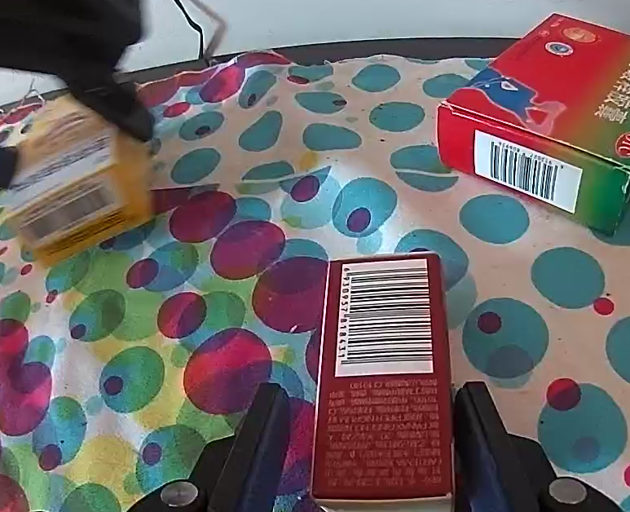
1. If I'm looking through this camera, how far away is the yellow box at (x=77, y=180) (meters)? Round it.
That's 0.15 meters.
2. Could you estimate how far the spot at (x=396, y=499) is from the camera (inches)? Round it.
It's 3 inches away.
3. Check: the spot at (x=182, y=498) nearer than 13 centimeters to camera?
Yes
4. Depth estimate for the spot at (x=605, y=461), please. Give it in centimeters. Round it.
Maybe 9 centimeters.
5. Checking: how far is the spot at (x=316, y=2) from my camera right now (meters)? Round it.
0.24 meters, roughly.
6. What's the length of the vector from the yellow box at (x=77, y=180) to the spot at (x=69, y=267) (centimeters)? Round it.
Around 4 centimeters, point to point.
